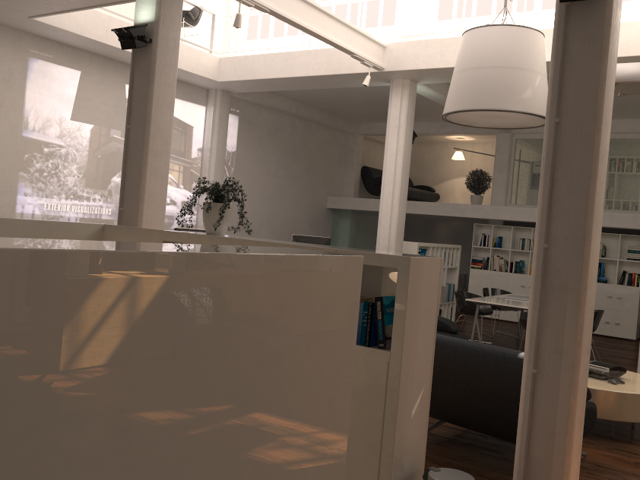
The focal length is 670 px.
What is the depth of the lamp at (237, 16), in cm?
902.6
